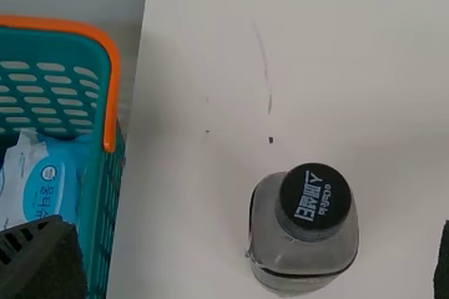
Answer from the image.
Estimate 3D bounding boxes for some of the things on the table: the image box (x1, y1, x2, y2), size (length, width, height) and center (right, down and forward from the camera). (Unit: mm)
clear bottle with black cap: [247, 163, 359, 297], [59, 55, 167], [46, 67, 316] mm

